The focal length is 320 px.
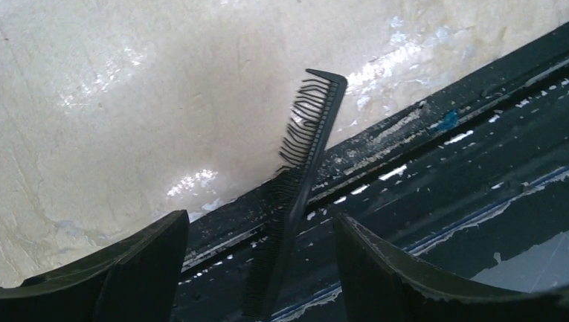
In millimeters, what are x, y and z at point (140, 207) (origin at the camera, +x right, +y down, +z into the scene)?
(-85, 27, 184)

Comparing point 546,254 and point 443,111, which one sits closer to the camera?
point 443,111

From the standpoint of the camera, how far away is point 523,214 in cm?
22.2

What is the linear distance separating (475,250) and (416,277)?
188mm

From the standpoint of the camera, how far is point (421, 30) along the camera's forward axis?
174 millimetres

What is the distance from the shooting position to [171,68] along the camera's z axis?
16.0 cm

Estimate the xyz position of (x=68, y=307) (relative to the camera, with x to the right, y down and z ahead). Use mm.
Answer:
(-42, 28, 59)

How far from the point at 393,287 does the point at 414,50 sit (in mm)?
144

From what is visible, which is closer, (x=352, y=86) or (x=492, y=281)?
(x=352, y=86)

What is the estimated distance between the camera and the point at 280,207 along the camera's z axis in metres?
0.19

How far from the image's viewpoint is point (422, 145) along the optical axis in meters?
0.20

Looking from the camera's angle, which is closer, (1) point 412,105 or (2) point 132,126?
(2) point 132,126

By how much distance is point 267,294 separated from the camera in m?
0.21

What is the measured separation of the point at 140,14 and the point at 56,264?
0.16m

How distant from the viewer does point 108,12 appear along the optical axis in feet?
0.48

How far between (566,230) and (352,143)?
179mm

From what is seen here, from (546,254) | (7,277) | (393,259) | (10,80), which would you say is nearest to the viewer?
(393,259)

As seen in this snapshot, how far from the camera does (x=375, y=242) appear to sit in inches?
4.07

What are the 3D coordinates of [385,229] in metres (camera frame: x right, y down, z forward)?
(0.067, 0.046, 0.213)

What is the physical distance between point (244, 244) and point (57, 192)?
0.364ft

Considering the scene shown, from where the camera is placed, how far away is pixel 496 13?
177 millimetres

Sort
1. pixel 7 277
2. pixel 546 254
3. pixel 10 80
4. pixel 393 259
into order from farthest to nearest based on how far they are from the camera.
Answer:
pixel 546 254 > pixel 7 277 > pixel 10 80 > pixel 393 259

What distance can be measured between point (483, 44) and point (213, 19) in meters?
0.15
